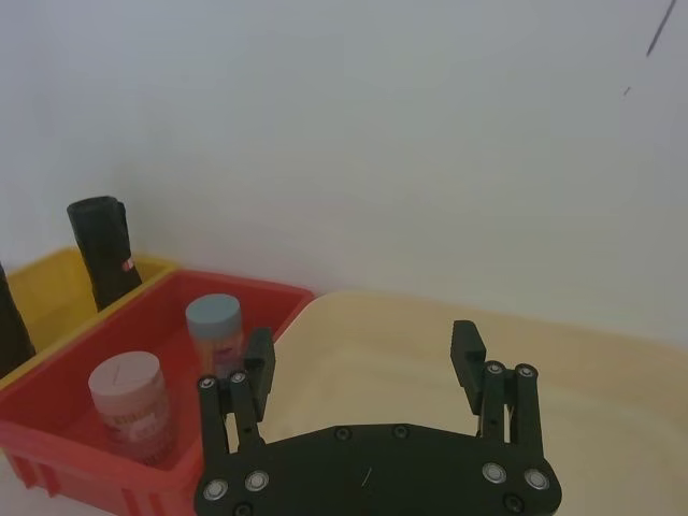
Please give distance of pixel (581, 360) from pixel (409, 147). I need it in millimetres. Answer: About 249 millimeters.
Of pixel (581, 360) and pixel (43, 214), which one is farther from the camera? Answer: Pixel (43, 214).
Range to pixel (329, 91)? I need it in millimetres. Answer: About 367 millimeters.
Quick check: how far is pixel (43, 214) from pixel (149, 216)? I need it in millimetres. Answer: About 182 millimeters.
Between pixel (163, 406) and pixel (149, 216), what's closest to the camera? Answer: Pixel (163, 406).
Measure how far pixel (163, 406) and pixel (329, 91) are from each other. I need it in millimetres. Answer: About 292 millimeters.
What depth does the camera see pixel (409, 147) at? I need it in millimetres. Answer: About 366 millimeters.
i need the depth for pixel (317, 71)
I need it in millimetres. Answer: About 361 millimeters.
